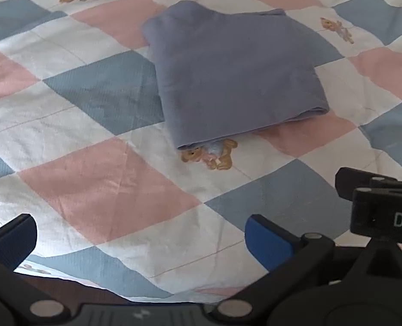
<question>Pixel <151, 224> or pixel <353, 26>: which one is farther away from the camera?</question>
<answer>pixel <353, 26></answer>
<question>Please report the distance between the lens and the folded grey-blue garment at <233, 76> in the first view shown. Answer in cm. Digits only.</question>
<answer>41.0</answer>
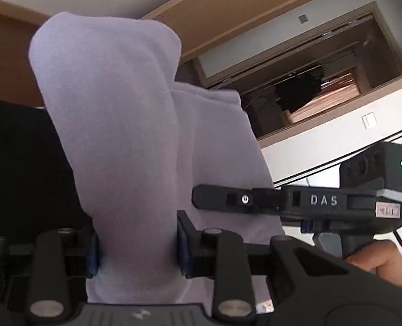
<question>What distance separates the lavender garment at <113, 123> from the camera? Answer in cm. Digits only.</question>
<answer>11.3</answer>
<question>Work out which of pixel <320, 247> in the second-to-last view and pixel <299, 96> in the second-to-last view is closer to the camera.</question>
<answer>pixel <320, 247> in the second-to-last view</answer>
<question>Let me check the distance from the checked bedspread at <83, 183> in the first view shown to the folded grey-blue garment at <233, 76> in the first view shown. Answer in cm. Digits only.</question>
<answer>23.3</answer>
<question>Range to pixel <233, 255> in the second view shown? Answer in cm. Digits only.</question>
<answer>9.0</answer>
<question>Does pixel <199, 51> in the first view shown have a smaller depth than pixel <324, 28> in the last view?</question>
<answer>Yes</answer>
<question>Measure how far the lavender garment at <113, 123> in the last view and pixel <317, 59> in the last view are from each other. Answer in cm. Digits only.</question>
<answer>404.7</answer>
